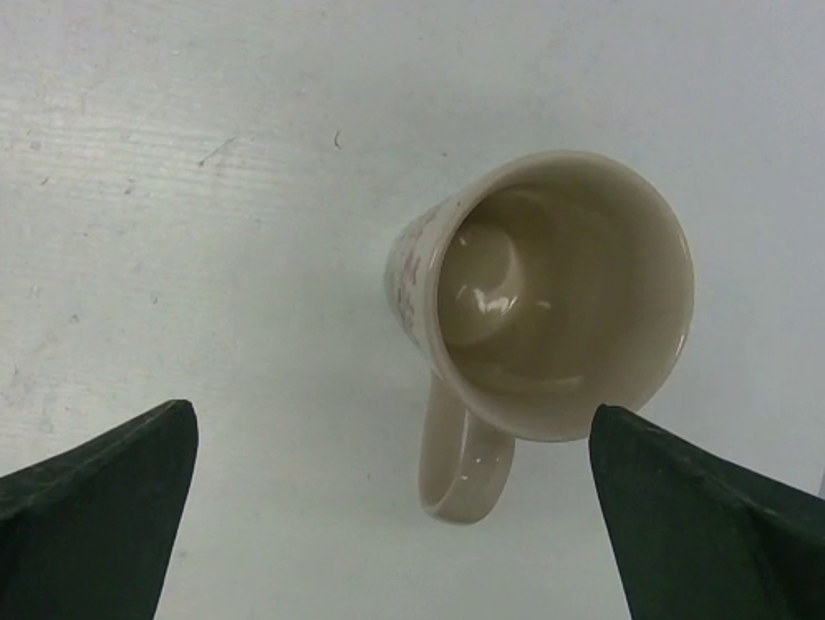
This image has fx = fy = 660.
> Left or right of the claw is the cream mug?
Right
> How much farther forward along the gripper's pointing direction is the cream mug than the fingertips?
0.144 m
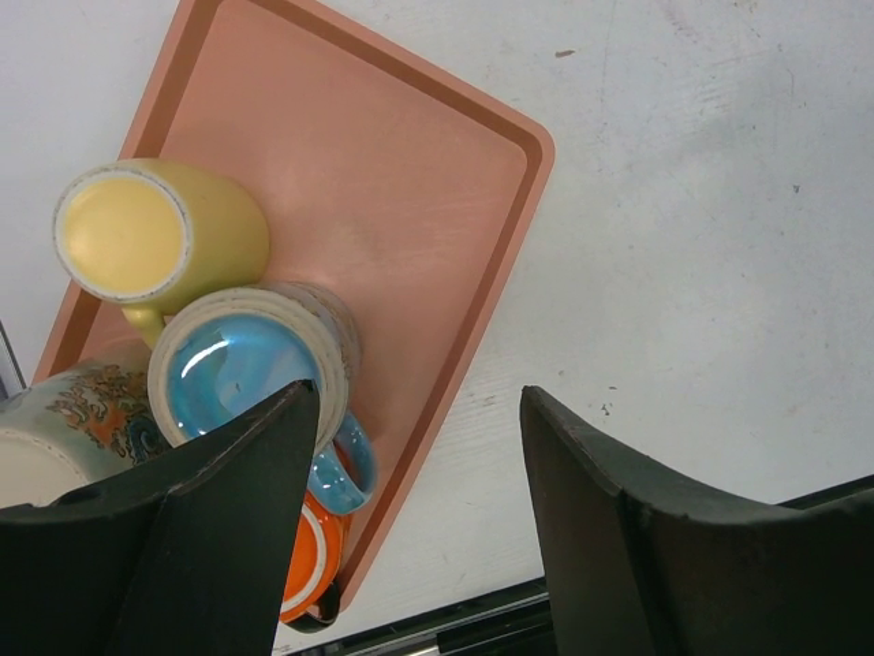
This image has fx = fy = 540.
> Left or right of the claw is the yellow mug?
Left
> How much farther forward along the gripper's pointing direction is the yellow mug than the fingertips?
0.092 m
